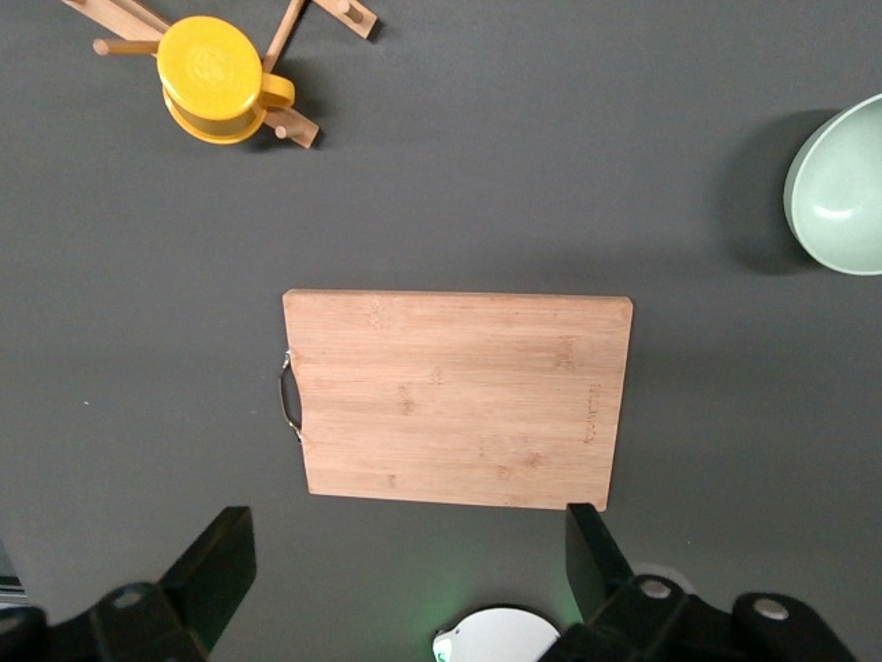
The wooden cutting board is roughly 32.3 cm across.
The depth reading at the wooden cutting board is 54.1 cm.
